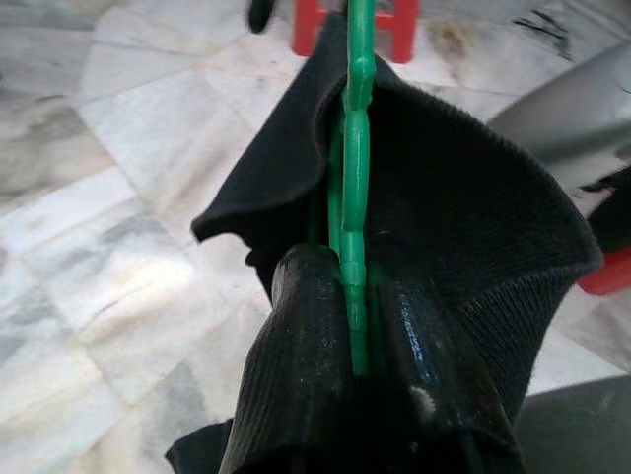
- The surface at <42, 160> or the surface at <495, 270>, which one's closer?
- the surface at <495, 270>
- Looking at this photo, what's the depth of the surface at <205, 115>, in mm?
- 1071 millimeters
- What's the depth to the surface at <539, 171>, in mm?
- 87 millimeters
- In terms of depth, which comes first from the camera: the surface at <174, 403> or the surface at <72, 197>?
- the surface at <174, 403>
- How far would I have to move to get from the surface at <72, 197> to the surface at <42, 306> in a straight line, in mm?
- 265 millimeters
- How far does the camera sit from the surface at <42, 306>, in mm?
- 857 millimeters
